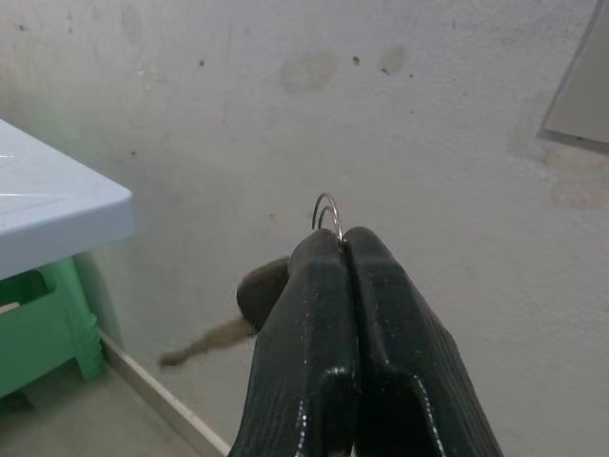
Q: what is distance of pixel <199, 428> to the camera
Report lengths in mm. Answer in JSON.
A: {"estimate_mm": 809}
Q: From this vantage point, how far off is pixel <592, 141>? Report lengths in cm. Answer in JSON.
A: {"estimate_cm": 27.1}
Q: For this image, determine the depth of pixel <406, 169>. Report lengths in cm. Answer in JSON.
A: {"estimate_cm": 36.6}
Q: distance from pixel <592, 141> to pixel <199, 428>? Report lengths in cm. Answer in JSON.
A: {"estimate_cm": 84.4}
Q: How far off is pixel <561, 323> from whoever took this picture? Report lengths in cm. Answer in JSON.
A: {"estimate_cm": 31.7}
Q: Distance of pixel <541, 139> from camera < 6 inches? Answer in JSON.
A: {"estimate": false}
